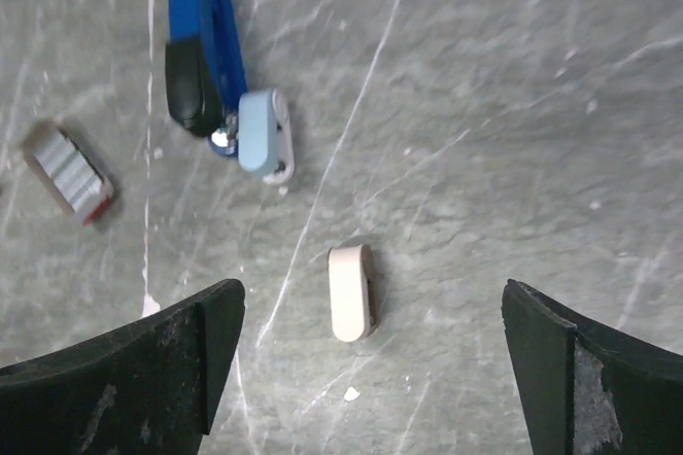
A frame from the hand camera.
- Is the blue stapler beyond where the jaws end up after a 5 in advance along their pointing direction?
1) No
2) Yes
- 2
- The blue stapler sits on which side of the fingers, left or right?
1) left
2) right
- 1
